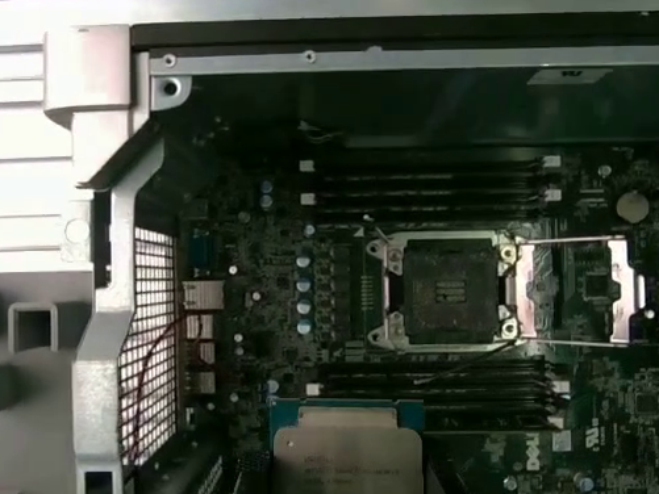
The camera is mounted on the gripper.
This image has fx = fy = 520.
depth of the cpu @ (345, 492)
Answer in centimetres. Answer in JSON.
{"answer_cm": 14.6}
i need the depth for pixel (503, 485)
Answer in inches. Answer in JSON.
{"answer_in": 12.6}
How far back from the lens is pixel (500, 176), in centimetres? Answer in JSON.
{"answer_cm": 32.9}
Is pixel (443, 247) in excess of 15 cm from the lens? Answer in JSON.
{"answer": true}
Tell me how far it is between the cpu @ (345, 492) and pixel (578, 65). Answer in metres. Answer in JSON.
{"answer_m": 0.161}
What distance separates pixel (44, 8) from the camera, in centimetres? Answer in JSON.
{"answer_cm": 36.1}
